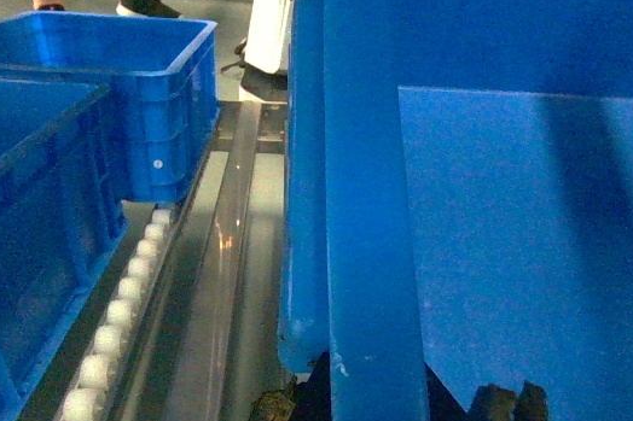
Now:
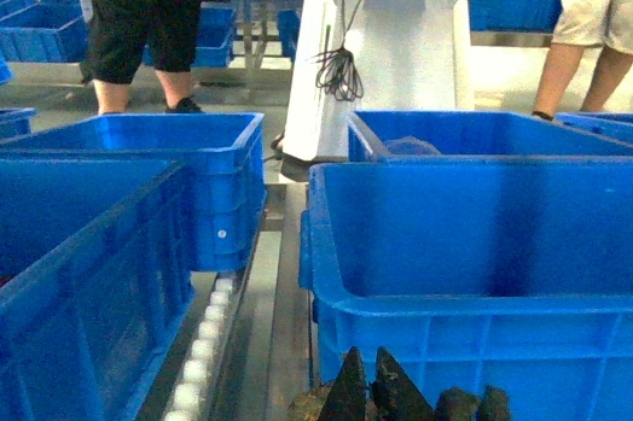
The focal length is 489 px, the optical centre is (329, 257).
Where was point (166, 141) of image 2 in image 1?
[108, 47]
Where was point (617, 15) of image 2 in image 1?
out of view
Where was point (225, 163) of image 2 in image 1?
[158, 89]
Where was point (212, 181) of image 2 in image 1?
[144, 108]
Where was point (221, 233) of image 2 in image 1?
[157, 163]
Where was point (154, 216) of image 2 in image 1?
[69, 153]
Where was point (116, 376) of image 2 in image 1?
[26, 325]
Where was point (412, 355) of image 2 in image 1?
hidden
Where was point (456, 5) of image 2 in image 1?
out of view
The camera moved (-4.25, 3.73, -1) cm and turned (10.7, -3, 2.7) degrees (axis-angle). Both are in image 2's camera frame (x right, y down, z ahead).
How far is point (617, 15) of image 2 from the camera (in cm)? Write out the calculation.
Match in image 1: out of view, so can't triangulate
Depth by eye ≈ 175.6 cm
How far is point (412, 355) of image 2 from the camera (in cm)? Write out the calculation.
Match in image 1: hidden, so can't triangulate
Depth by eye ≈ 22.6 cm
